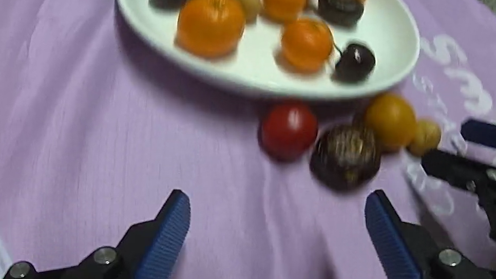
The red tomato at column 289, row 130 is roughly 1.3 inches across.
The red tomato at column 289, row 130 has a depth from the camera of 6.4 inches.
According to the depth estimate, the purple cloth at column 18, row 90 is 6.1 inches from the camera.
